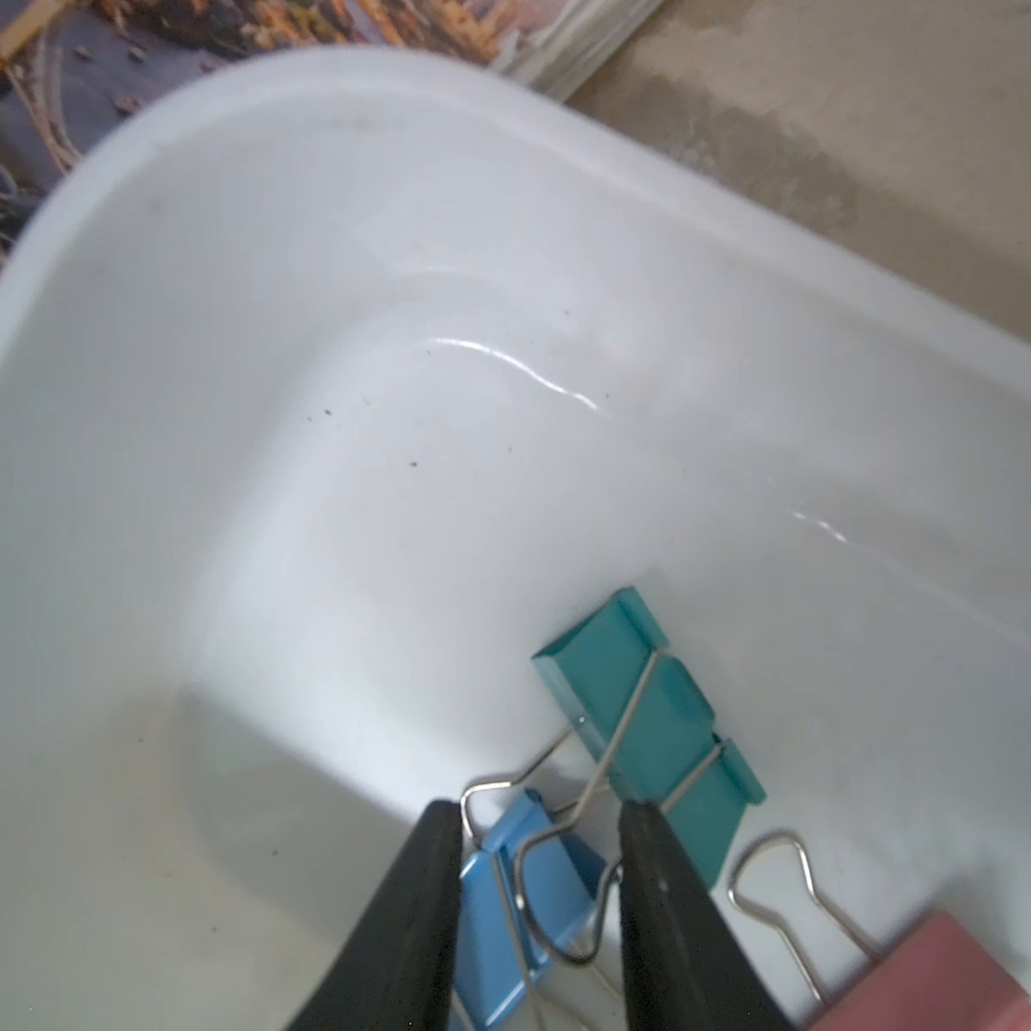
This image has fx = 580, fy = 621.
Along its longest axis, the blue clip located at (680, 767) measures 5.7 centimeters.
